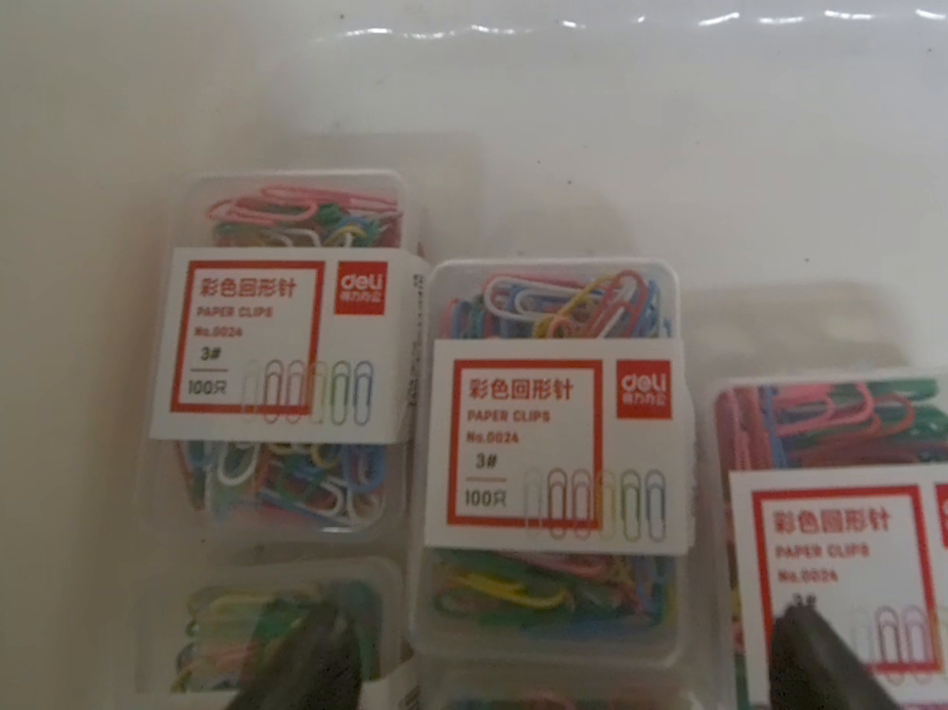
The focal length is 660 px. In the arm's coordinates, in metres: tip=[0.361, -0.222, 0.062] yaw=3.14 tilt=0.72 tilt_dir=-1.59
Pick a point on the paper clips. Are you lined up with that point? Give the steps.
Paper clips: at (551, 460)
Spot straight below the gripper: (565, 608)
Offset right in the picture ≈ -0.003 m
Offset up in the picture ≈ 0.023 m
Picture right, in the arm's axes = (cos(yaw), sin(yaw)) = (cos(3.14), sin(3.14)) = (-1.000, 0.002)
Picture up, in the arm's axes = (-sin(yaw), cos(yaw)) = (-0.002, -1.000)
Move = offset right × picture right + offset up × picture up = -0.003 × (-1.000, 0.002) + 0.023 × (-0.002, -1.000) = (0.003, -0.023) m
Goal = tip + move = (0.361, -0.222) + (0.003, -0.023) = (0.364, -0.245) m
Length of the move = √(0.003² + (-0.023)²) = 0.023 m
Lined up (within 0.02 m)? 0.023 ≥ 0.02, so no
